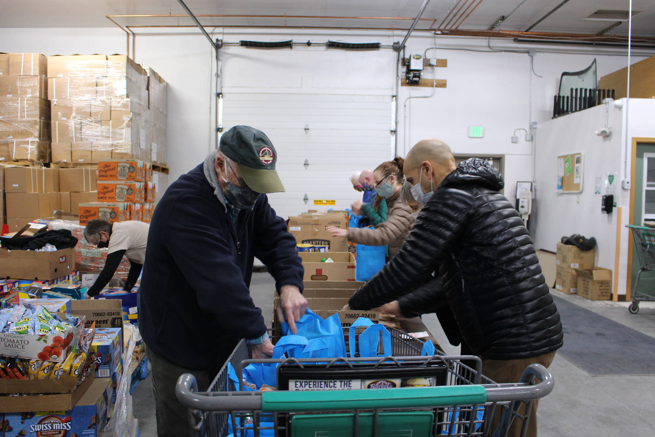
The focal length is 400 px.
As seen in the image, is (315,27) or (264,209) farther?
(315,27)

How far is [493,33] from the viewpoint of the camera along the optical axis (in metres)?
7.07

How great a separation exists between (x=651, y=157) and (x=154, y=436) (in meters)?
6.48

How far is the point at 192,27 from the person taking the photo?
7.16 metres

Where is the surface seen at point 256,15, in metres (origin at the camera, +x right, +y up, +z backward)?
(-1.22, 3.51, -6.87)

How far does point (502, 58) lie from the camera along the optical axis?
7.29 metres

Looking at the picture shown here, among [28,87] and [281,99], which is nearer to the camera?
[28,87]

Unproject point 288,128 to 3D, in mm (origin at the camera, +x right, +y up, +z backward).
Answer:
(-702, 1642, -7238)

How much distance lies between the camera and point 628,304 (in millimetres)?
5227

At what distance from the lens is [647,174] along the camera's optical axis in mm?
5363

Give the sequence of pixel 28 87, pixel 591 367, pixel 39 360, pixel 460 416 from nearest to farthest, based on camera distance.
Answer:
pixel 460 416
pixel 39 360
pixel 591 367
pixel 28 87

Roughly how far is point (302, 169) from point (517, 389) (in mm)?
6730

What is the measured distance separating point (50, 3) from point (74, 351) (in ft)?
23.0

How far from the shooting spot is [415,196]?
203cm

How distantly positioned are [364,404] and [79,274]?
3.98m

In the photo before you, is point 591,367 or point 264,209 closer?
point 264,209

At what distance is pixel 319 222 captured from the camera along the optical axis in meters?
4.74

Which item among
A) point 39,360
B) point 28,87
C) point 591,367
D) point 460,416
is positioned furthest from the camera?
point 28,87

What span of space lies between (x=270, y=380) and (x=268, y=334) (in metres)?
0.53

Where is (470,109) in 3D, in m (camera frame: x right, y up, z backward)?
(2.62, 2.00, -7.25)

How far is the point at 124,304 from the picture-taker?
10.1 ft

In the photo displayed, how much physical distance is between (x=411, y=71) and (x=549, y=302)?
6.48m

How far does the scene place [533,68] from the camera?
7.28m
